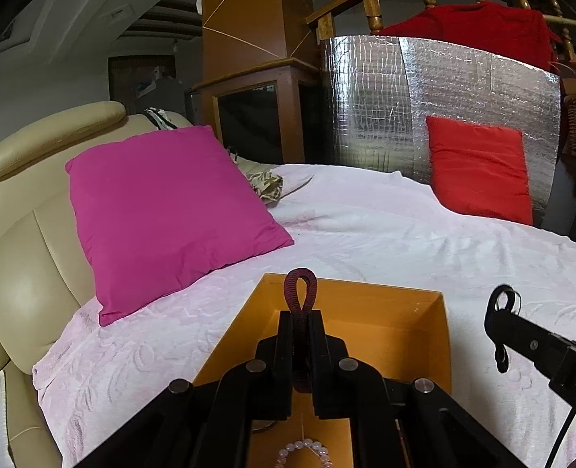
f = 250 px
As far as I can tell, point column 311, row 133 is 36.0 inches from the camera.
Relative to the camera, point column 422, row 198 sits at a depth of 20.6 inches.
The range from the camera to point column 127, row 110 is 126.5 inches.
Along the camera's viewing axis, point column 169, row 64 is 134.2 inches out.
The distance between the camera and point column 90, row 176 comes out to 13.7 inches.
In camera coordinates, point column 470, row 207 has a depth of 23.4 inches.
Along the camera's viewing axis, point column 462, row 335 is 8.9 inches out.
